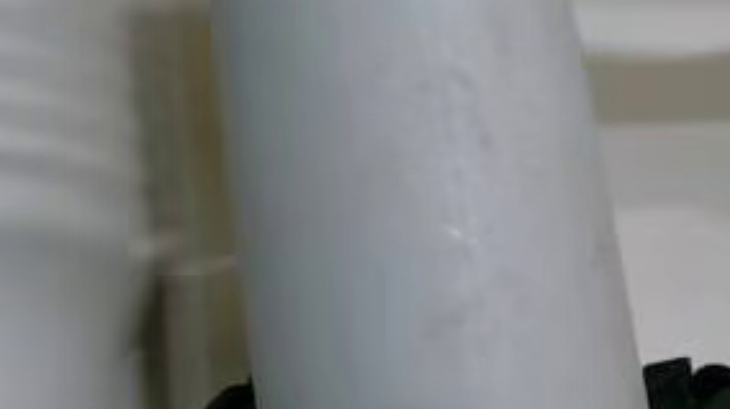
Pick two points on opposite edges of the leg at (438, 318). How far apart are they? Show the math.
Real size ≈ 2.9 cm
Edge pixels: (251, 341), (626, 295)
Size in the image = √((626 − 251)² + (341 − 295)²) = 378 px
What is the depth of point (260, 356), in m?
0.083
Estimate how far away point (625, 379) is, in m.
0.076
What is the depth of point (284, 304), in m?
0.079
